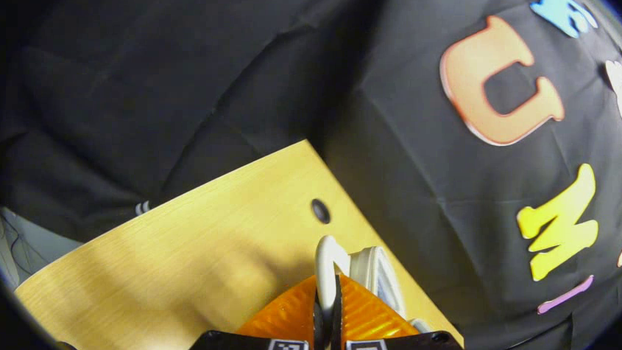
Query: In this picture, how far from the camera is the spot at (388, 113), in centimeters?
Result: 41.4 centimeters.
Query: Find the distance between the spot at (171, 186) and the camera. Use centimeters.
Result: 61.4 centimeters.
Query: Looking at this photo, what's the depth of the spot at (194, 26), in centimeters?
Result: 31.0 centimeters.
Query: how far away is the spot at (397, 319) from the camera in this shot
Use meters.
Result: 0.078 meters.
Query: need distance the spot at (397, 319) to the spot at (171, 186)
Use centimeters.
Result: 70.8 centimeters.
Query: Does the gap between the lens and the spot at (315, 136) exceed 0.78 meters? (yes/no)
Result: No.
